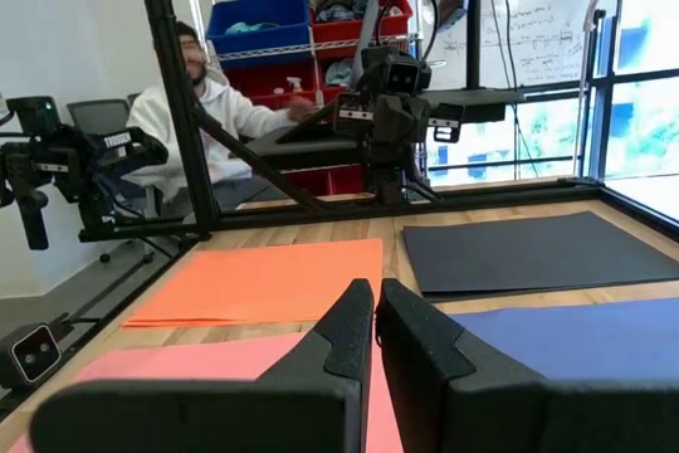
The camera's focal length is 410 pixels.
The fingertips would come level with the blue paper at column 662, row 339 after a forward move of 204 millimeters.
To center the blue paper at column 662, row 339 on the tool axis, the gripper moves 275 millimeters right and 160 millimeters down.
